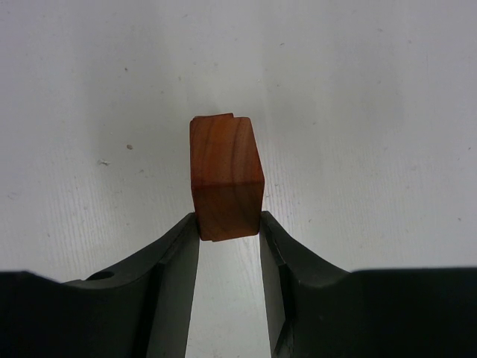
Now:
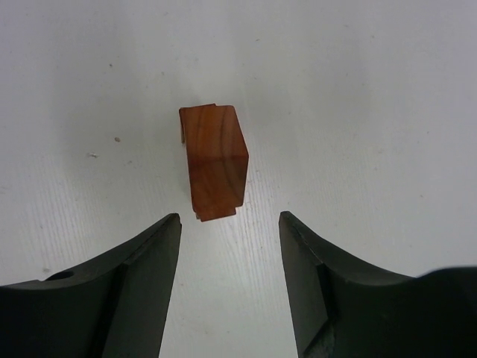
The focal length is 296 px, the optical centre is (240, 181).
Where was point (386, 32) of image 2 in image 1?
[425, 36]
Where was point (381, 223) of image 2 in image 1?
[412, 247]
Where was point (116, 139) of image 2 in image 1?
[128, 146]
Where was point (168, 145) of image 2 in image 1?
[182, 155]
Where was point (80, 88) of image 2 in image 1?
[94, 92]
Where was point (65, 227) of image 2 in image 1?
[73, 237]
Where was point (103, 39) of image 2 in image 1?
[119, 41]
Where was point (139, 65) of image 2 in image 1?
[155, 69]
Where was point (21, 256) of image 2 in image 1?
[27, 264]
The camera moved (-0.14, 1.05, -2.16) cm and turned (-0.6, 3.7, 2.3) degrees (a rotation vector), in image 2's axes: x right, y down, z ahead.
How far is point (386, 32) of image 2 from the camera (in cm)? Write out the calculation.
In image 1: (425, 36)
Lens distortion: small
Without the rotation = (425, 36) rotated by (0.6, -3.7, -2.3) degrees = (395, 31)
Parallax in x = 395 - 386 = 9 px, too small to triangulate
Depth by eye ≈ 32.4 cm
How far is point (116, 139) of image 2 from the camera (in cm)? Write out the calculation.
In image 1: (128, 146)
Lens distortion: small
Without the rotation = (128, 146) rotated by (0.6, -3.7, -2.3) degrees = (104, 147)
Parallax in x = 104 - 116 = -12 px
Pixels from centre = 104 - 240 = -136 px
Depth = (focal length × move right - pixels from centre × move ahead) / parallax = (296 × (-0.14) - (-136) × (-2.16)) / (-12) = (-41.44 - 293.76) / (-12) = -335.2 / (-12) = 27.9 cm
